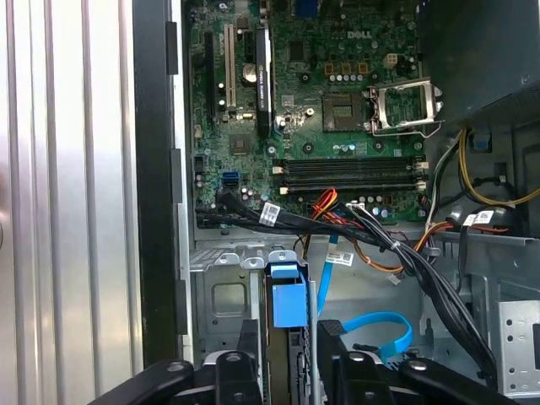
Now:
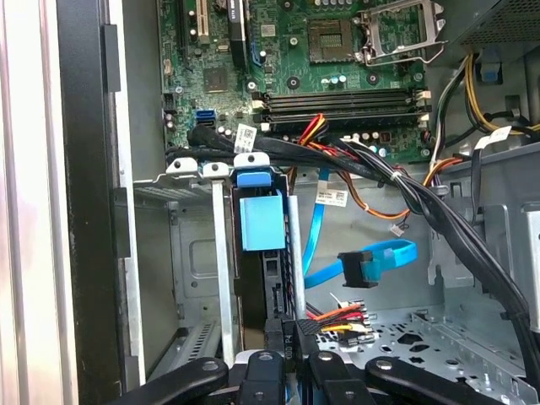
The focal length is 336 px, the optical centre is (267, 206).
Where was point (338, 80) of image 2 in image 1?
[348, 147]
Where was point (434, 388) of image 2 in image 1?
on the gripper
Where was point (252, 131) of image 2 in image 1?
[276, 208]
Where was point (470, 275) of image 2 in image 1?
hidden
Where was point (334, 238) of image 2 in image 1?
[338, 283]
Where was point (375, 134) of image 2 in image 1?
[378, 197]
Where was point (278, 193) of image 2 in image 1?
[302, 280]
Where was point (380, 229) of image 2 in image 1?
[380, 277]
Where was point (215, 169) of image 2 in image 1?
[253, 262]
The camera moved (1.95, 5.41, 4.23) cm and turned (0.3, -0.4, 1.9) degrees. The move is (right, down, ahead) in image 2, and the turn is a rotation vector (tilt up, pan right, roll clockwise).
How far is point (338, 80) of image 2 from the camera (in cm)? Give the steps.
Match in image 1: (348, 147)
Lens distortion: small
With the camera's turn undone = (348, 147) rotated by (-0.3, 0.4, -1.9) degrees = (348, 146)
Parallax in y = 146 - 80 = 66 px
Pixels from centre = 146 - 206 = -60 px
Depth = (focal length · move down - pixels from centre · move ahead) / parallax = (336 · 5.41 - (-60) · 4.23) / 66 = (1817.76 - (-253.8)) / 66 = 2071.56 / 66 = 31.4 cm
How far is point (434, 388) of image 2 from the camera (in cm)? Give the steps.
Match in image 1: it moves with the camera, so can't triangulate
Depth by eye ≈ 9.5 cm
